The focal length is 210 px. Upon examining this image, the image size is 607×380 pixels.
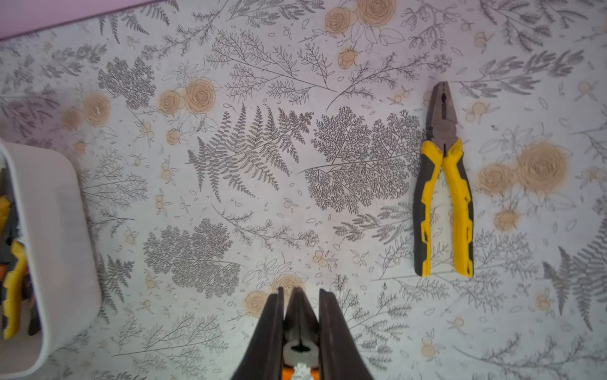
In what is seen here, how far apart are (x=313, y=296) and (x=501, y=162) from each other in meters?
0.235

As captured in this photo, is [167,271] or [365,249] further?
[167,271]

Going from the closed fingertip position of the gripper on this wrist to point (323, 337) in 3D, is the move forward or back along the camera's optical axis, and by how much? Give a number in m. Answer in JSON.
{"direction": "back", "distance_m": 0.032}

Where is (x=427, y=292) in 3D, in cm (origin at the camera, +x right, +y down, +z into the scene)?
(13.6, 10.5, 22.5)

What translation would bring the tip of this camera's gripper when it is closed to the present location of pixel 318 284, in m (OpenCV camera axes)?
(0.022, 0.053, 0.147)

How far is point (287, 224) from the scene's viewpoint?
0.807 feet

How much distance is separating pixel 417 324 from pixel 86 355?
0.436m

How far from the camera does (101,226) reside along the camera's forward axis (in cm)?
28.5

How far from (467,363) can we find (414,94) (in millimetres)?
266

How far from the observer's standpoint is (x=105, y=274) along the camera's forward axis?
28.6 cm

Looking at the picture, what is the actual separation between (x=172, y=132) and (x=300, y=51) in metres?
0.180

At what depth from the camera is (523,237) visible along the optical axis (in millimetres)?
210

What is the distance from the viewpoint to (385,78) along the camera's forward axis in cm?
22.6

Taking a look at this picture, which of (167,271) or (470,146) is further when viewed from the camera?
(167,271)

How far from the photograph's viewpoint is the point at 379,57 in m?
0.226

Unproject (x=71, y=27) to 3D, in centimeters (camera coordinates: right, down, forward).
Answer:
(-30.6, -19.8, 28.4)

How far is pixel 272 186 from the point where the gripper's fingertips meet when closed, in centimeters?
16.4

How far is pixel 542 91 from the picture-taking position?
8.02 inches

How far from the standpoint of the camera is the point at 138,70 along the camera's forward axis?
27.0 centimetres

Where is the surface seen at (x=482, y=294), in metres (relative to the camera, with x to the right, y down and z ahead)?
(0.188, 0.103, 0.217)

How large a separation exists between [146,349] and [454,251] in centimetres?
39.0

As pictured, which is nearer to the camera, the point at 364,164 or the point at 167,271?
the point at 364,164

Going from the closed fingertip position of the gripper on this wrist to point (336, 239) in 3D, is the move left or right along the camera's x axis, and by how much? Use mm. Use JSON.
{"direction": "right", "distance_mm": 42}

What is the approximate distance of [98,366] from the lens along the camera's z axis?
0.292 meters

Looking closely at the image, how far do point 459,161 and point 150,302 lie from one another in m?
0.390
